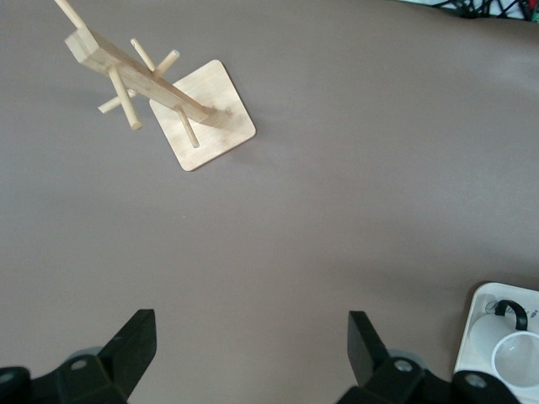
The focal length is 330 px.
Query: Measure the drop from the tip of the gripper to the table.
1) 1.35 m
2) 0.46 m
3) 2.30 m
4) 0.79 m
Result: 2
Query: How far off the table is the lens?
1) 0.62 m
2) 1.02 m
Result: 1
